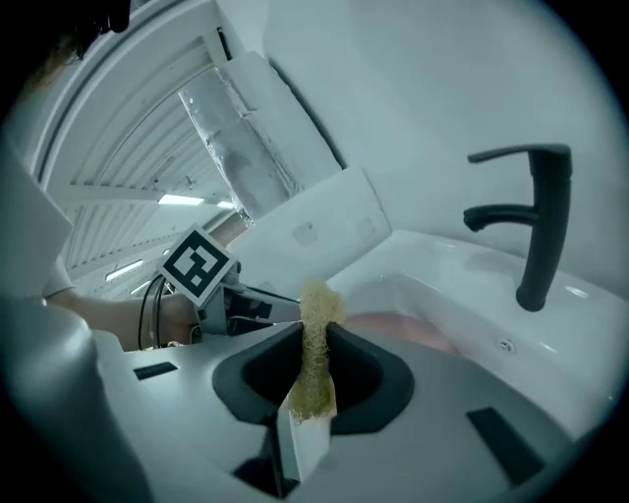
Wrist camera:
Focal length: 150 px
coarse yellow sponge in frame	1
far object the surface at (216, 200) vs the surface at (365, 210)	The surface at (216, 200)
range the surface at (367, 217) to the surface at (285, 124)	0.414 m
